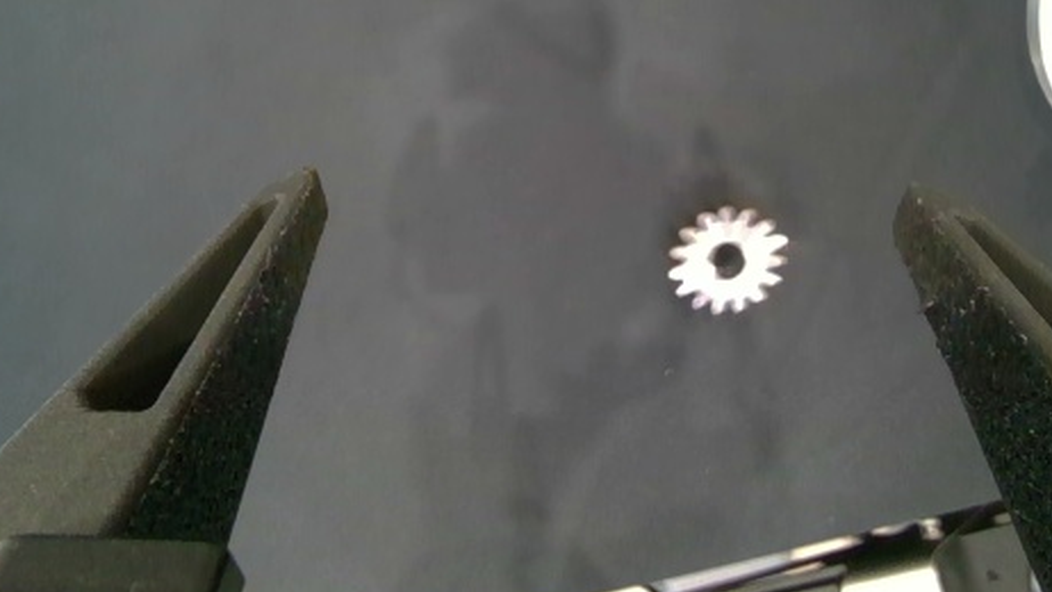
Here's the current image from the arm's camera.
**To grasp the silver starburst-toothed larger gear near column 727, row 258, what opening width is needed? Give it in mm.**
roughly 42 millimeters

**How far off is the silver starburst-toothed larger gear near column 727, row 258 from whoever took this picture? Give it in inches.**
roughly 11 inches

